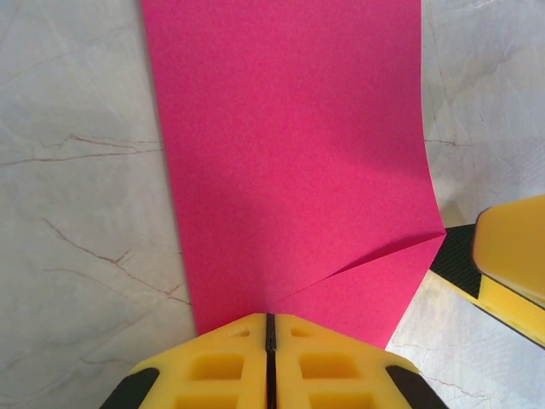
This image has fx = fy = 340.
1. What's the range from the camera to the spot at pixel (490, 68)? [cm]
14.3 centimetres
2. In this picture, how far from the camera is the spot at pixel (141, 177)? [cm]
7.3 centimetres
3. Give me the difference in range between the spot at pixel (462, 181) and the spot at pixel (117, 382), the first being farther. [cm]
6.6 centimetres
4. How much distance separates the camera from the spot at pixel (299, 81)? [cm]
9.2 centimetres
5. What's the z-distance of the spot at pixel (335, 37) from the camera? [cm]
9.7 centimetres
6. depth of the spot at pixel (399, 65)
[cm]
11.2 centimetres
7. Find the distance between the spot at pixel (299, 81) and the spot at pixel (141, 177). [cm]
4.9 centimetres
